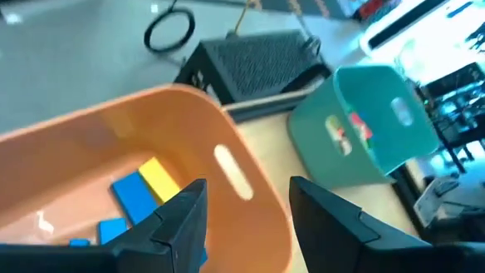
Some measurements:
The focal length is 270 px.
Judging by the camera image, is 'the gripper is not to the left of the yellow bar' false or true?
True
If the gripper needs to retreat from the yellow bar, does it go right or left from the camera's viewpoint?
Right
